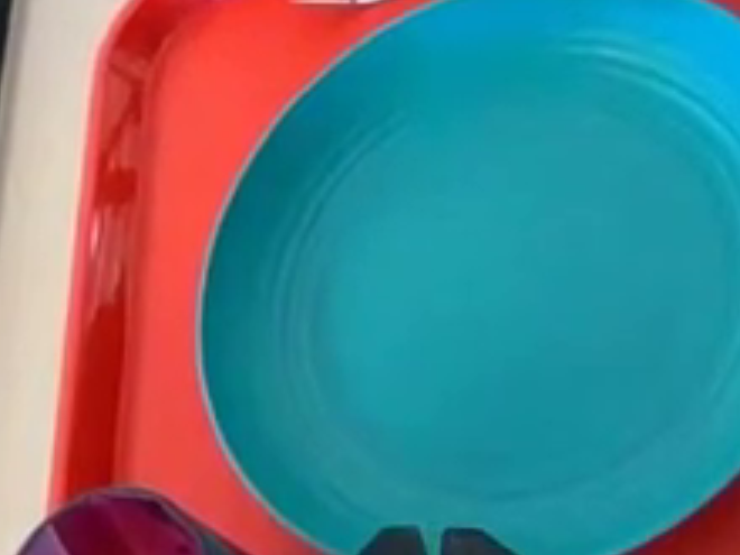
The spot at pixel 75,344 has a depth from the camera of 20.4 in.
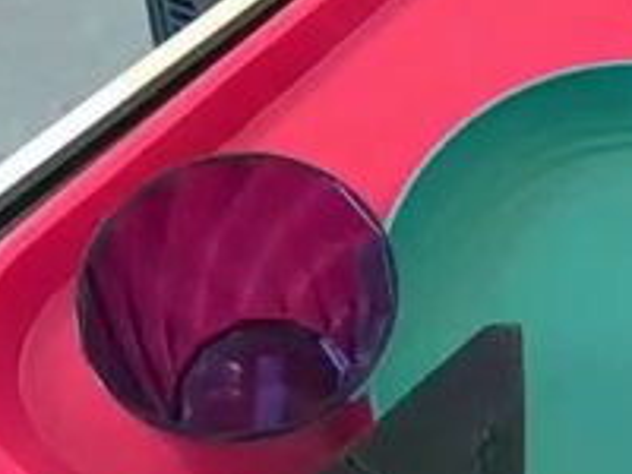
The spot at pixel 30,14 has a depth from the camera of 65.1 in.
